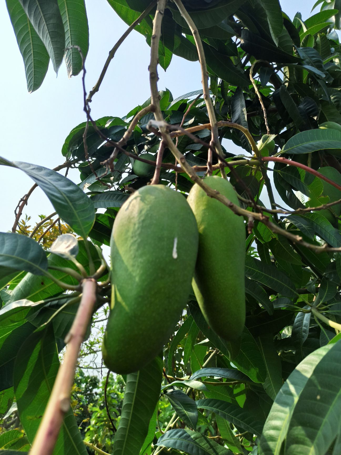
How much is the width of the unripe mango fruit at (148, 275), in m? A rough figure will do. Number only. 0.07
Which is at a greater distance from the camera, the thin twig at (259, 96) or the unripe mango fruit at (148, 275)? thin twig
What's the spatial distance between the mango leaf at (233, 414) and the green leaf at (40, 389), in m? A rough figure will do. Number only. 0.29
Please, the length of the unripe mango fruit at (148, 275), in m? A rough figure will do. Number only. 0.16
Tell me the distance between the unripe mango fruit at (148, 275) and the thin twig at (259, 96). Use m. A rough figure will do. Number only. 0.38
